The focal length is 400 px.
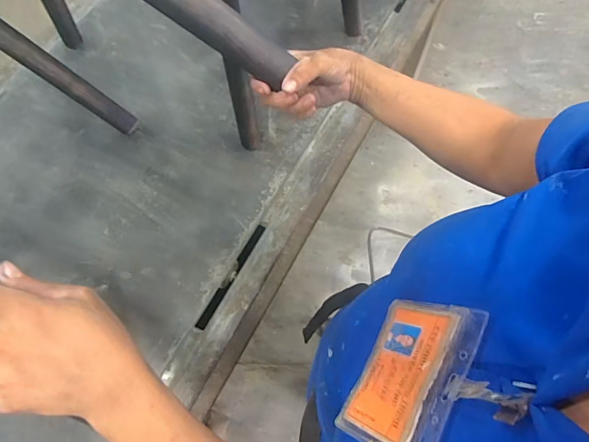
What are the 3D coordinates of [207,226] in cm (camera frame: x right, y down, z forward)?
(-15.6, 1.1, 72.2)

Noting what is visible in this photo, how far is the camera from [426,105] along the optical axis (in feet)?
1.432

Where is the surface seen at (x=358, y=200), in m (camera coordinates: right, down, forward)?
(0.249, -0.078, 1.541)

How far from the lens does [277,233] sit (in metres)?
0.718

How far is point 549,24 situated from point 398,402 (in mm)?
2287

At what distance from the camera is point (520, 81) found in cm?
177.8

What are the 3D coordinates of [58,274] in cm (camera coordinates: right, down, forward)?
(-40.2, 9.3, 68.8)

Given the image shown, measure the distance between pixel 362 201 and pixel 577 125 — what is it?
1.247 m

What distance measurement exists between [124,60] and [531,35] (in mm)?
1883

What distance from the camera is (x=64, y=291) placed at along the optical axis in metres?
0.278

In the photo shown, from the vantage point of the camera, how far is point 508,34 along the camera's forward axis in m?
1.890

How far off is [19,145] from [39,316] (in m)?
0.689

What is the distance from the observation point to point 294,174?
764mm

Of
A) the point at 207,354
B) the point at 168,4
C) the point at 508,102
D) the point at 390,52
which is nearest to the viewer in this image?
the point at 168,4

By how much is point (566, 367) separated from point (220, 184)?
650 mm

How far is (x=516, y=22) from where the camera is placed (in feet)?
6.296

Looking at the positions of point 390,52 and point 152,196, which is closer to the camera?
point 152,196

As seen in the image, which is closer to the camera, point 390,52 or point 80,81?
point 80,81

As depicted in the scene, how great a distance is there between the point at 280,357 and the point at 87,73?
0.967m

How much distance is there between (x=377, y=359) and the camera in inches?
11.09

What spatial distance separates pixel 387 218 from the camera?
150.6cm

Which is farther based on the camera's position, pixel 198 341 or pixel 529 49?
pixel 529 49

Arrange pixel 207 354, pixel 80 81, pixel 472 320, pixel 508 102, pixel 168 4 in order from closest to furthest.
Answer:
pixel 472 320 → pixel 168 4 → pixel 207 354 → pixel 80 81 → pixel 508 102
